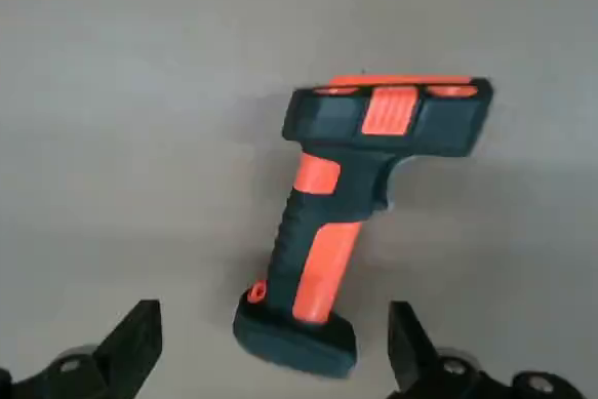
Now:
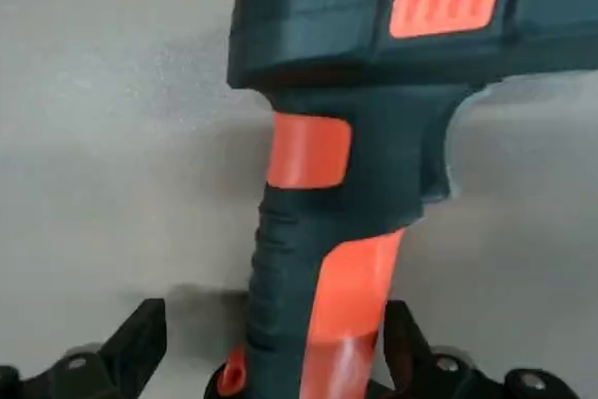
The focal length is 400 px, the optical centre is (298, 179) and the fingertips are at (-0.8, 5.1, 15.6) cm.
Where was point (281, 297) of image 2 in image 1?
[291, 248]
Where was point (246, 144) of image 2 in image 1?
[286, 164]
